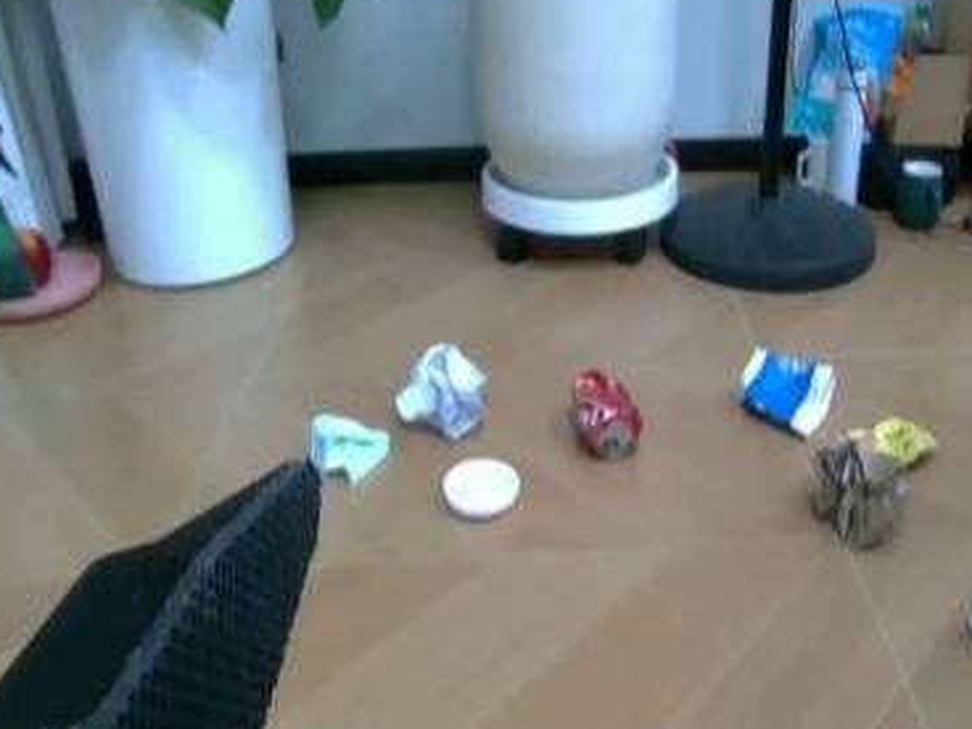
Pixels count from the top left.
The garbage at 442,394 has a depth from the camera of 113.7 centimeters.
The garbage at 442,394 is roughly 10.7 centimeters across.
